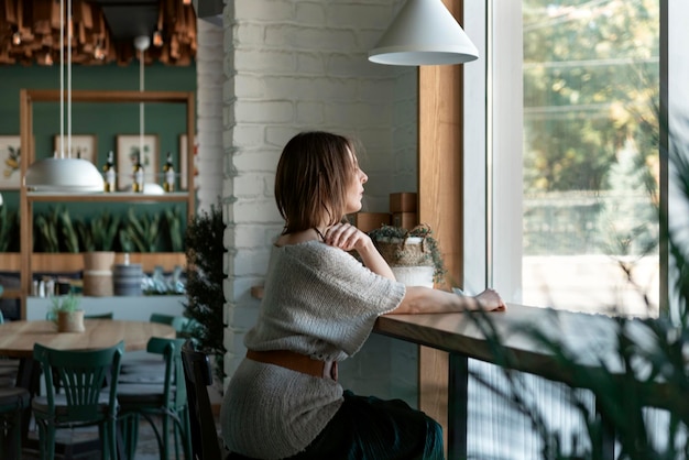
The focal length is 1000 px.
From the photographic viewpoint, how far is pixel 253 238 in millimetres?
3670

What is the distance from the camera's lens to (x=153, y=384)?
18.4 feet

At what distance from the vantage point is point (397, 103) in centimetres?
368

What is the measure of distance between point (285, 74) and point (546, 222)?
3.86ft

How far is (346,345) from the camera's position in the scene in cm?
225

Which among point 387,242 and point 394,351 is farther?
point 394,351

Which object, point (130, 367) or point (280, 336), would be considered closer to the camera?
point (280, 336)

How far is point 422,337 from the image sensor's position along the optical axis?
2.11 m

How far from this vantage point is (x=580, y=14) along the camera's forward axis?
2793 mm

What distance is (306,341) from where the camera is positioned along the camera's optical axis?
7.38 feet

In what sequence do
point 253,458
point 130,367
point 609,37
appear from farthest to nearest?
point 130,367 → point 609,37 → point 253,458

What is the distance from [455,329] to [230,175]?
1892mm

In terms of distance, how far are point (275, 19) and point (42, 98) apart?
16.1 feet

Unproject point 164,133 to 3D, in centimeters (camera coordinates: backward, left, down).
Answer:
(-1314, 238, -127)

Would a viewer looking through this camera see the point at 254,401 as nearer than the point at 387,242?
Yes

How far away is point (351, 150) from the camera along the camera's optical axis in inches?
99.8

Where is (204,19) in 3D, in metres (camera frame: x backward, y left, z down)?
(-4.55, 0.64, -0.96)

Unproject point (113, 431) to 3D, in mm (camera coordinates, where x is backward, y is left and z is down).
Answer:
(-4785, 1109, 971)

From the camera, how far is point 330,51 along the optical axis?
3656mm

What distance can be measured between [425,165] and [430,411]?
2.63 ft

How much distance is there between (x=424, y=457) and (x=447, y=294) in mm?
420

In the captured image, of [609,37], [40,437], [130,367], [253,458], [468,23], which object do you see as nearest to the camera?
[253,458]

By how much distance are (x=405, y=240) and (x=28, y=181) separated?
143 inches
